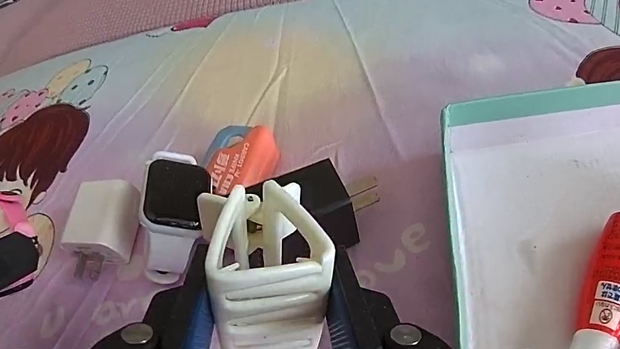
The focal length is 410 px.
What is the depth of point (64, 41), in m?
0.53
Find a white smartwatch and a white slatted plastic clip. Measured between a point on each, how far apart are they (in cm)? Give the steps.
White smartwatch: pixel (174, 182), depth: about 18.5 cm
White slatted plastic clip: pixel (271, 309), depth: about 10.3 cm
Gap across the image: about 5.1 cm
Depth gap = 18.5 - 10.3 = 8.2 cm
Total distance = sqrt(gap across the image^2 + depth gap^2) = sqrt(5.1^2 + 8.2^2) = 9.7 cm
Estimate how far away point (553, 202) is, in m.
0.15
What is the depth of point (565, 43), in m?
0.21
